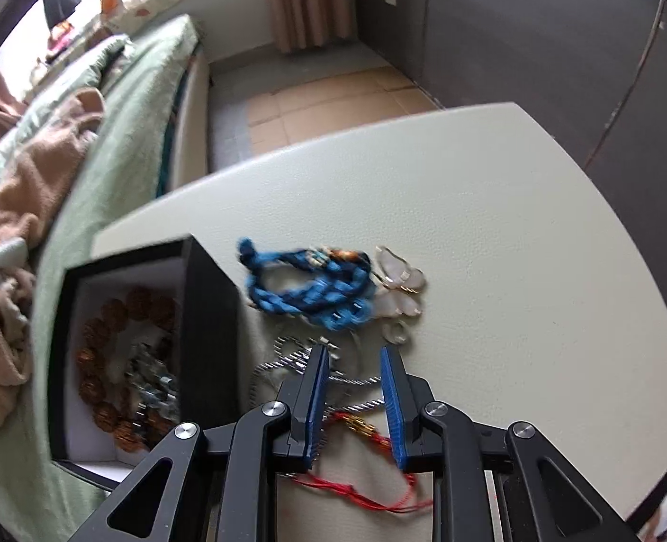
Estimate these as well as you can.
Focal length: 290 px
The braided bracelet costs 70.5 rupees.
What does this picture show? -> A gripper reaches over a pale table holding a blue braided bracelet, a silver chain, a red string and an open black box with beaded jewellery in it.
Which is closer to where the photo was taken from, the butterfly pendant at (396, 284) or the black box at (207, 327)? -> The black box.
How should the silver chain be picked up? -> Lift it slowly and gently so that it doesn't tangle or snag on the items around it.
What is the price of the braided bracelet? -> The braided bracelet costs 70.5 rupees.
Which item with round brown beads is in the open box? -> A brown beaded bracelet is in the box.
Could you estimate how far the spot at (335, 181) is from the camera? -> 196 mm.
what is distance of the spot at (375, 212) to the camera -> 180 mm.
